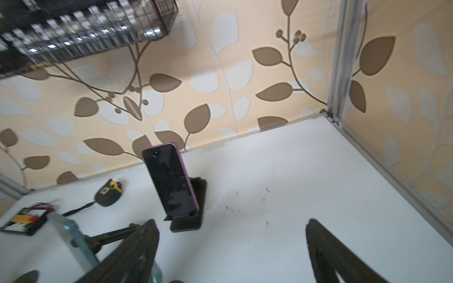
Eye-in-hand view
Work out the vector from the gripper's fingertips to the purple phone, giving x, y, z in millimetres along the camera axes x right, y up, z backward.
-126, 13, -196
